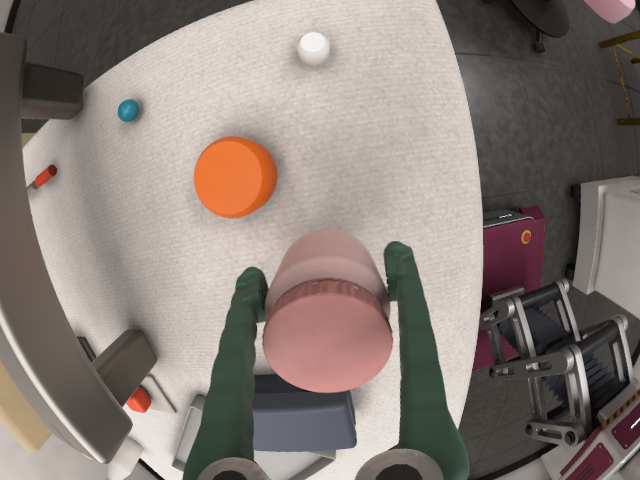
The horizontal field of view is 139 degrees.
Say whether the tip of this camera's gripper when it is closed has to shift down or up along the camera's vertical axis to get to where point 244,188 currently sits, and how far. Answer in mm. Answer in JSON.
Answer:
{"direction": "up", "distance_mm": 62}

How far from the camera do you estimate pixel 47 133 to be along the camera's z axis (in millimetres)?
220

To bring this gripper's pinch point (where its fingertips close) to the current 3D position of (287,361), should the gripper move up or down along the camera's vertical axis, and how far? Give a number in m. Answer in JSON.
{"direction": "down", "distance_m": 0.035}

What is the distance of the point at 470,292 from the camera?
0.260m

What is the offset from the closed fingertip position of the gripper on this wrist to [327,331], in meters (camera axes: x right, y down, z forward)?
(0.000, 0.018, -0.065)

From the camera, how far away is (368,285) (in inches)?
4.93

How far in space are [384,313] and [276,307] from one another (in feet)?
0.155

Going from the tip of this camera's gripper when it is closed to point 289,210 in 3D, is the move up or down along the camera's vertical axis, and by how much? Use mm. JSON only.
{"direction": "up", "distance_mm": 49}

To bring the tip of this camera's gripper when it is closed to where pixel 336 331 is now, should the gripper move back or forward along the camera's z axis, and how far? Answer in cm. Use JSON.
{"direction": "back", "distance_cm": 6.5}

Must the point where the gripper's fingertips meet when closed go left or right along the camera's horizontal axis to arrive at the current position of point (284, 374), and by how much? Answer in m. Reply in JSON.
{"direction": "left", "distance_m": 0.020}

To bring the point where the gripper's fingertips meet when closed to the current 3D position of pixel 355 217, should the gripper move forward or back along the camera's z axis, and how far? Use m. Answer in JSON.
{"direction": "forward", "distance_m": 0.070}

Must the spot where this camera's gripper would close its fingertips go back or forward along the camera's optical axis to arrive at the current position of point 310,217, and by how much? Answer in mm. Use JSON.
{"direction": "forward", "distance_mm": 71}

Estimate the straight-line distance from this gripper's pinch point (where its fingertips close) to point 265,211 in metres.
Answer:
0.102

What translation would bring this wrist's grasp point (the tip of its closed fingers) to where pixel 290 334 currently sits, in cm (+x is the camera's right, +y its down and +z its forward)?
(-1.6, 1.9, -6.4)

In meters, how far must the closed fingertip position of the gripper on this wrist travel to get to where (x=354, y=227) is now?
0.084

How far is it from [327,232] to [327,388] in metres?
0.097

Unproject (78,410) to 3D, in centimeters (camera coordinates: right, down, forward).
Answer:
(-20.9, 14.8, 12.3)

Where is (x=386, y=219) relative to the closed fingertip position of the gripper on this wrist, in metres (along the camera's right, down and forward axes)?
(0.059, -0.040, 0.069)

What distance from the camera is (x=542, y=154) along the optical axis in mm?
866
